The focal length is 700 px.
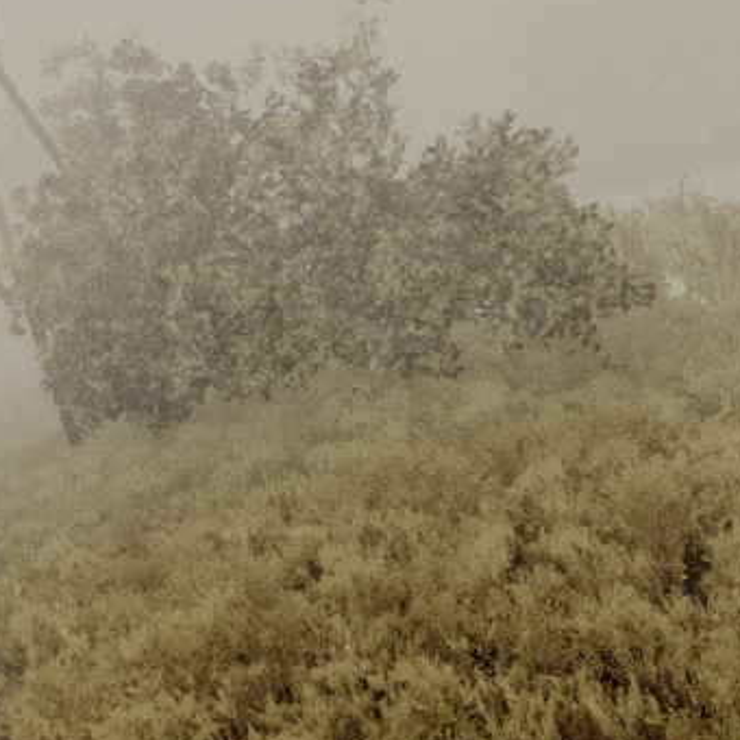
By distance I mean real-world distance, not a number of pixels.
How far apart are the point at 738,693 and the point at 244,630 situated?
2.89 metres

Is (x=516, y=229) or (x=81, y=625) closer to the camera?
(x=81, y=625)

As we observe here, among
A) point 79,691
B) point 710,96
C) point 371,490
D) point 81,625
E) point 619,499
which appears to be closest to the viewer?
point 79,691

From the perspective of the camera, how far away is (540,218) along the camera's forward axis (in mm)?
9561

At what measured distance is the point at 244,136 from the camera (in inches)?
441

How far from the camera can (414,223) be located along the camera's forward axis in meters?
10.4

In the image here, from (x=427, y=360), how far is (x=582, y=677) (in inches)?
285

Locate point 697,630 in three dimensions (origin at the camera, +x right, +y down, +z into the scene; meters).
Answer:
(1.77, 1.45, 4.10)

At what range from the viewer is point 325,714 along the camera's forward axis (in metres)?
3.98

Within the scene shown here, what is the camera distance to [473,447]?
7.24 m

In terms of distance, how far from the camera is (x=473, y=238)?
1031cm

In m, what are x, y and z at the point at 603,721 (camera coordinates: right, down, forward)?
(1.07, 1.65, 3.39)

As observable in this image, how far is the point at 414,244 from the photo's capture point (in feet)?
33.9

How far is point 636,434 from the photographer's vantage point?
21.6ft

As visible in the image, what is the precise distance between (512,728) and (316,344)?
25.9ft

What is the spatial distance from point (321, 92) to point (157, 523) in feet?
21.8

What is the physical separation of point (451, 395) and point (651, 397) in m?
2.34

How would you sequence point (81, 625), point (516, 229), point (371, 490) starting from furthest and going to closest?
point (516, 229)
point (371, 490)
point (81, 625)

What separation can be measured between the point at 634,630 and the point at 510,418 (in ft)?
12.9

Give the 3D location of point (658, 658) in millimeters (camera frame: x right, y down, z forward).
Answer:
(1494, 1542, 3904)

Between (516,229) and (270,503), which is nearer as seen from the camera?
(270,503)

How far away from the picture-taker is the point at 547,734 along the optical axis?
3438 millimetres

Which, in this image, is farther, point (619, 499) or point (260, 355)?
point (260, 355)
